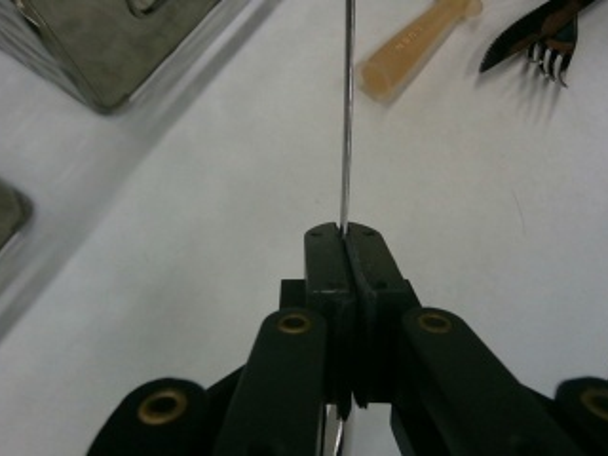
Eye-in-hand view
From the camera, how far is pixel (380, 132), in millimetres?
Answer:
197
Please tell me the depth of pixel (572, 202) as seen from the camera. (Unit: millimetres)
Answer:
193
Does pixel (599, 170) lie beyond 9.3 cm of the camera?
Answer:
Yes
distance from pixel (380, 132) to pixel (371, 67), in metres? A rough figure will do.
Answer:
0.03
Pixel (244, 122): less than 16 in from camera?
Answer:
Yes
